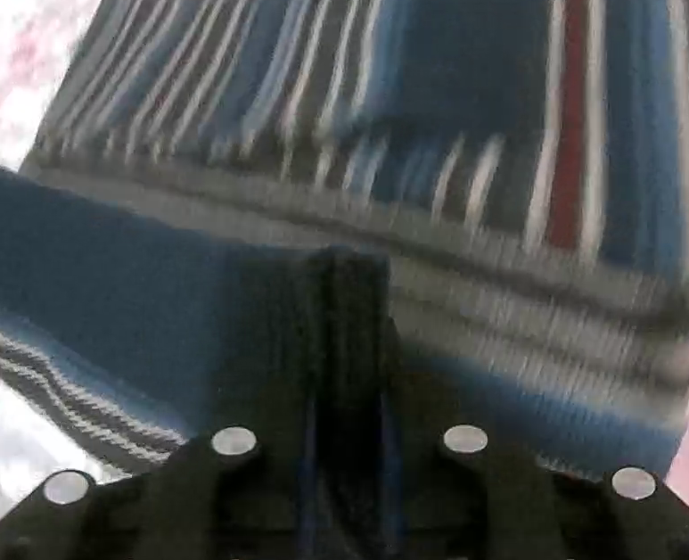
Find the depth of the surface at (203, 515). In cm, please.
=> 6.7 cm
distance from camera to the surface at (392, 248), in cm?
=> 26.0 cm
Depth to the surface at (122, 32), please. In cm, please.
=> 42.5 cm
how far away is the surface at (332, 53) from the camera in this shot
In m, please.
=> 0.305 m
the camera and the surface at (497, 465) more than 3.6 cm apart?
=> Yes
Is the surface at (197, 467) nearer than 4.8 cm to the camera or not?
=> No
